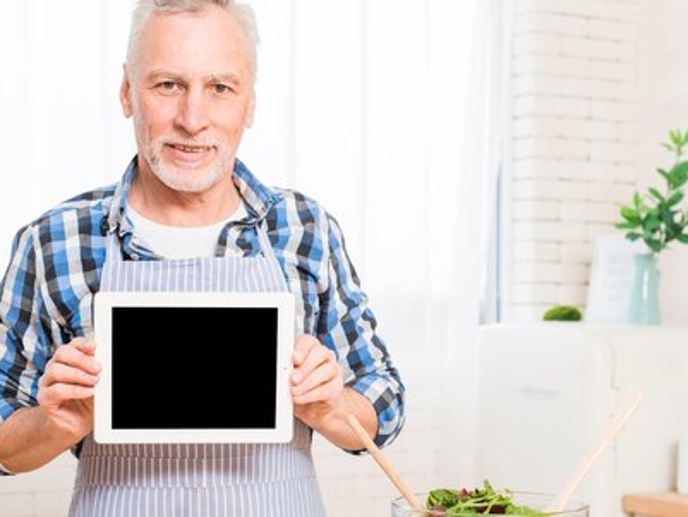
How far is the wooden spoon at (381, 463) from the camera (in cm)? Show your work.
Opposite edges: (346, 415), (421, 512)
Physical size parallel to the image plane ~ 17.9 cm
Size in the image = sqrt((421 - 346)**2 + (512 - 415)**2) = 123 px
Focal length ~ 1420 px
Depth = focal length * physical size / size in the image = 1420 * 17.9 / 123 = 206.7 cm
